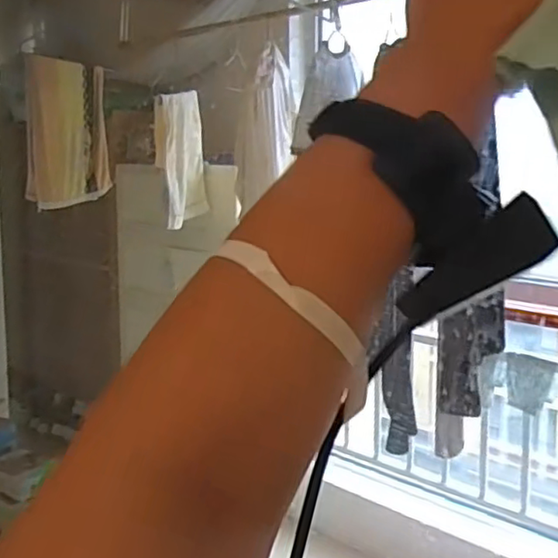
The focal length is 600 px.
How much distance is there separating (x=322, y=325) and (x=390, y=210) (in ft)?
0.176

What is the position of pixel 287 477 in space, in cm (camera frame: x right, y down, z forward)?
(0.2, 6.7, 22.1)

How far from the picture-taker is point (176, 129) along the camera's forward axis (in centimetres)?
200.0

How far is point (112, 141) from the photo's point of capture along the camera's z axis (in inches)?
91.96

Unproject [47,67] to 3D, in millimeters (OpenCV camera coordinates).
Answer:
(-573, -523, 1373)

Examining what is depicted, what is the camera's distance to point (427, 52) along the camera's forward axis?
27.8 cm

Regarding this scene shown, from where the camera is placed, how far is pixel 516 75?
0.264 metres

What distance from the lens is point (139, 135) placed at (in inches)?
101.17

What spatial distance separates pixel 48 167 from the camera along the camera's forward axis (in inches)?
56.42

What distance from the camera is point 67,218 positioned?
5.105 feet

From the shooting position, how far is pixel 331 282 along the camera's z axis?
223 millimetres

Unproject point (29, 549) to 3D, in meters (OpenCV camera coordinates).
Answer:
(-0.071, 0.076, 0.174)

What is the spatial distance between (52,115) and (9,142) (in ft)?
0.561

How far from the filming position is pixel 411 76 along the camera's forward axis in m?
0.275
